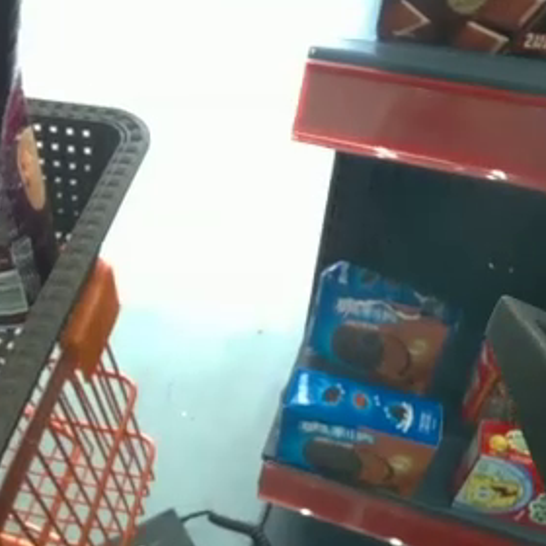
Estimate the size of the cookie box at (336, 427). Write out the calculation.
Physical span ≈ 13.0 cm
Endpoints: (281, 413), (434, 453)
Span in pixels = √((434 − 281)² + (453 − 413)²) = 158 px
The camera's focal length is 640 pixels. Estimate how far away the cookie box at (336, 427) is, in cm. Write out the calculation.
Distance = focal length × physical span ÷ span in pixels = 640 × 13.0 ÷ 158 = 52.7 cm
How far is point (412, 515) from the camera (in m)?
0.583
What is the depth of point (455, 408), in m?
0.630
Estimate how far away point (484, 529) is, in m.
0.570
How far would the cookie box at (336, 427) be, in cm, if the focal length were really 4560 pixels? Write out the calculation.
Distance = focal length × physical span ÷ span in pixels = 4560 × 13.0 ÷ 158 = 375.2 cm
